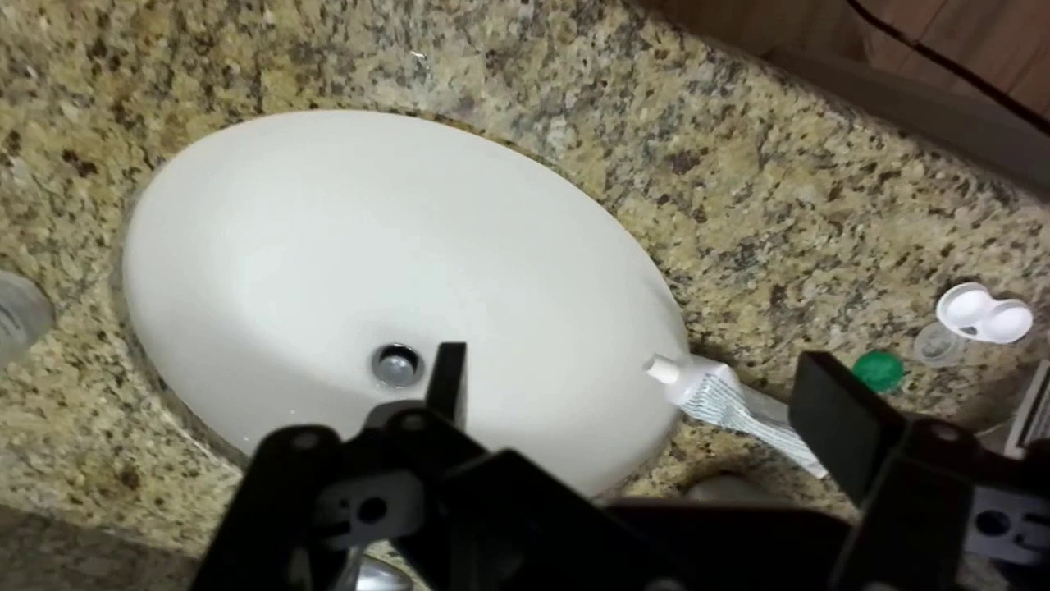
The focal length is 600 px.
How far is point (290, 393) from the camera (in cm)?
47.9
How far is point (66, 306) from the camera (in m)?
0.423
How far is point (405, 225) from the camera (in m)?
0.392
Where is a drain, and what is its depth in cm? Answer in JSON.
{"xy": [395, 358], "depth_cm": 45.2}
